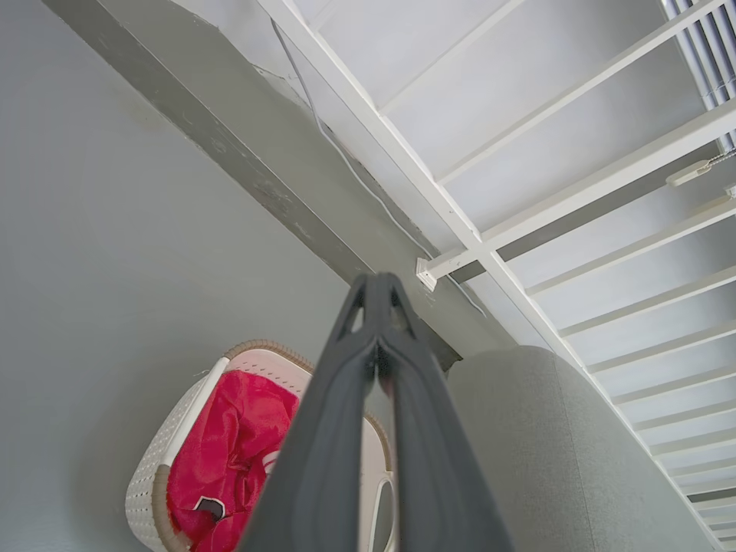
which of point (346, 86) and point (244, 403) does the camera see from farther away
It would be point (346, 86).

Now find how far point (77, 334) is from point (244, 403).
The distance is about 0.200 metres.

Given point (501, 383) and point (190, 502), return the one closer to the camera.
Going with point (190, 502).

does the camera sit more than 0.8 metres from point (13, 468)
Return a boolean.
False

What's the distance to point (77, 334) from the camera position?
0.406 metres from the camera.

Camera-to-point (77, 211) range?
Maybe 0.456 metres.

